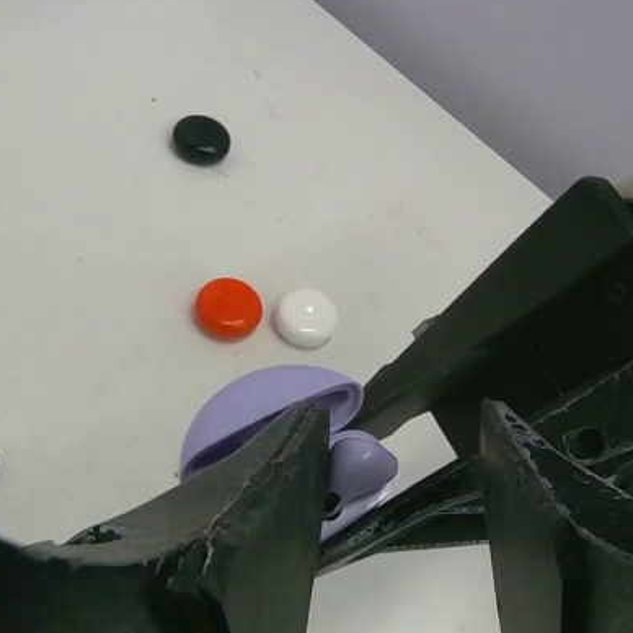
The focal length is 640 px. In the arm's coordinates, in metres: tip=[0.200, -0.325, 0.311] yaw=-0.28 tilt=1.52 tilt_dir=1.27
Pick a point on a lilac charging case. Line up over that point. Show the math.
Lilac charging case: at (256, 397)
Where the gripper would land: (378, 442)
Gap right in the image ≈ -0.033 m
Gap up in the image ≈ 0.002 m
Image right, in the arm's axes = (cos(yaw), sin(yaw)) = (cos(-0.28), sin(-0.28)) = (0.961, -0.276)
Image up, in the arm's axes = (-sin(yaw), cos(yaw)) = (0.276, 0.961)
Move = gap right × image right + gap up × image up = -0.033 × (0.961, -0.276) + 0.002 × (0.276, 0.961) = (-0.031, 0.011) m
Goal = tip + move = (0.200, -0.325) + (-0.031, 0.011) = (0.169, -0.314) m
Length of the move = √((-0.031)² + 0.011²) = 0.033 m
Lined up before the move (within 0.02 m)? 0.033 ≥ 0.02, so no
